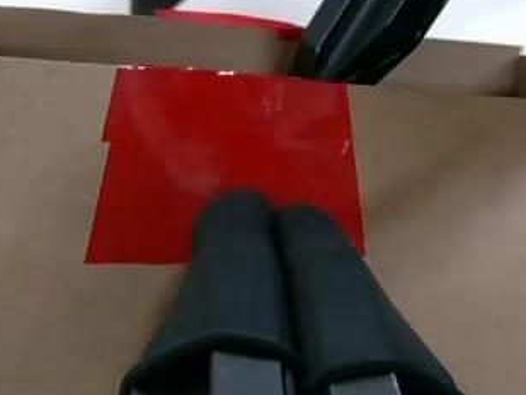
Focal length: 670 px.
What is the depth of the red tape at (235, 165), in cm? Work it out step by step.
True size ≈ 4.6 cm
Edge pixels: (104, 165), (356, 165)
Size in pixels = 356 − 104 = 252 px
Distance from the camera = focal length × true size ÷ size in pixels = 670 × 4.6 ÷ 252 = 12.2 cm
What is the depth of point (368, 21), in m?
0.160
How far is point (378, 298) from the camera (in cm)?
7.4
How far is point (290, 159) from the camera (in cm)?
12.5
